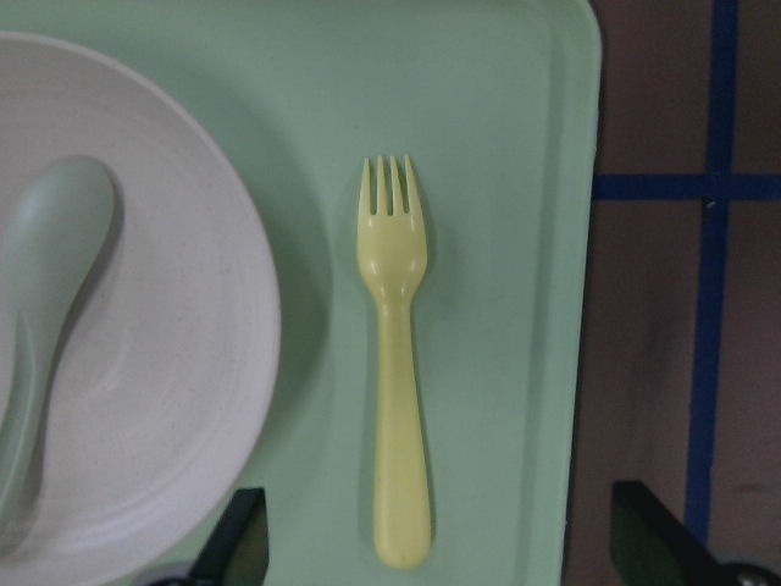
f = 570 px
Report the horizontal and vertical correction that brings the gripper in line with the plate at column 164, row 383. Reply in plain English.
Needs 0.108 meters to the left and 0.013 meters up to point at the plate at column 164, row 383.
How far to the side of the end effector does the tray at column 305, row 88 lie? Tell me briefly.
Best guess: 0.048 meters to the left.
Find the gripper displacement, left-right and up-down in the camera view, that aligns it with the pale green-grey spoon at column 57, row 228. Answer in a sentence.
Move 0.149 meters to the left and 0.077 meters up to align with the pale green-grey spoon at column 57, row 228.
gripper cam: up or down to line up with the tray at column 305, row 88? Answer in a sentence.
Go up to aim at the tray at column 305, row 88.
Distance the end effector must still advance to draw level with the plate at column 164, row 383? Tell me briefly.
Something like 0.077 meters.
how much further forward from the fingertips to the pale green-grey spoon at column 57, row 228
Tell me briefly.
Approximately 0.077 meters.
Advance the TCP 0.2 meters along its approach direction: would it remain short of the tray at column 305, row 88? Reply YES or NO.
NO
